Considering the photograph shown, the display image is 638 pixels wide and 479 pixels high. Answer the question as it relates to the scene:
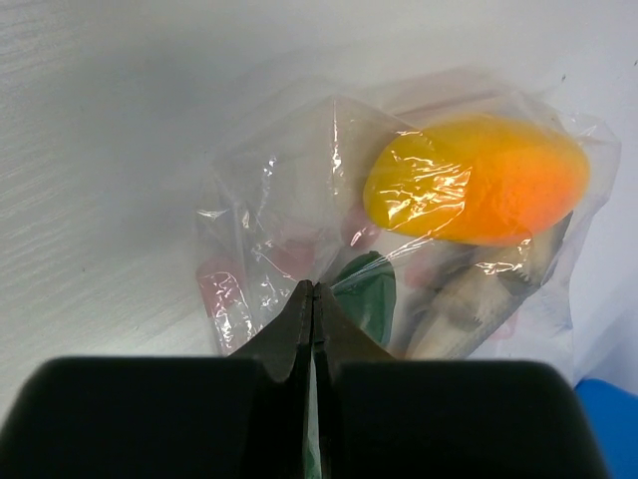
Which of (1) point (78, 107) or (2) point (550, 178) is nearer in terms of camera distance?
(1) point (78, 107)

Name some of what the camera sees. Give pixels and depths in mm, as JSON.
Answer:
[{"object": "yellow fruit", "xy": [478, 180], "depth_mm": 168}]

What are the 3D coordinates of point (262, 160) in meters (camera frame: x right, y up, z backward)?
(-0.023, 0.033, -0.156)

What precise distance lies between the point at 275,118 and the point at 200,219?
0.050 metres

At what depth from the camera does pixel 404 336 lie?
0.225 metres

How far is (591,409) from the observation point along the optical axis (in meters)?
0.420

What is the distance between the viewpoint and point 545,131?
19.2 centimetres

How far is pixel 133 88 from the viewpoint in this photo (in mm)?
126

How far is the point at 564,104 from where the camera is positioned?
0.254 m

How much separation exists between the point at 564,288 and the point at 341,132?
28.8cm

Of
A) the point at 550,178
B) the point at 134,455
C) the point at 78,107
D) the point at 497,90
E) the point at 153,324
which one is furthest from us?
the point at 497,90

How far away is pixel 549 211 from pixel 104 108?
0.199m

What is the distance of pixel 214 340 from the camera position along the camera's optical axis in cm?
17.2

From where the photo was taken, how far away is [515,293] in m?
0.234

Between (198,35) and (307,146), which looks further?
(307,146)

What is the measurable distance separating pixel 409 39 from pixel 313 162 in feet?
0.239

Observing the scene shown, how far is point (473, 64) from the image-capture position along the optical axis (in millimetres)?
201

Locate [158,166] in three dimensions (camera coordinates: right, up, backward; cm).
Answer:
(-5.8, 2.7, -13.7)
